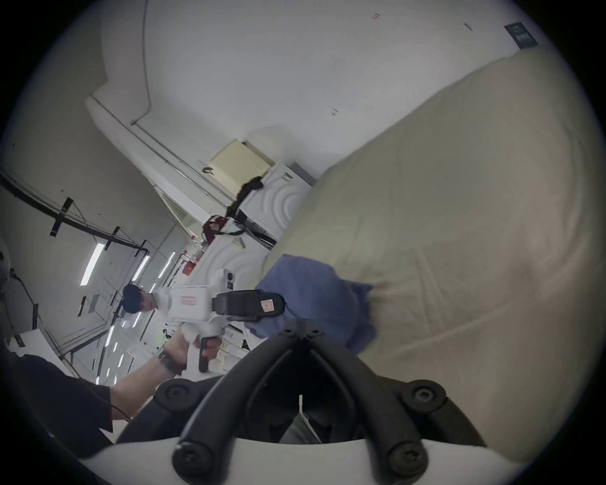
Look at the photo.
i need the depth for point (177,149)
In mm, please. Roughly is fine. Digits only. 1729
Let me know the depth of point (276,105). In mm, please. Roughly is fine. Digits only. 1049
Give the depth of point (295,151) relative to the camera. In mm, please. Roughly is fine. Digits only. 1377
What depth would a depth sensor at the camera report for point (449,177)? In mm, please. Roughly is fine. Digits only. 233
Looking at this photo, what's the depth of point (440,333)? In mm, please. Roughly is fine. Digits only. 133
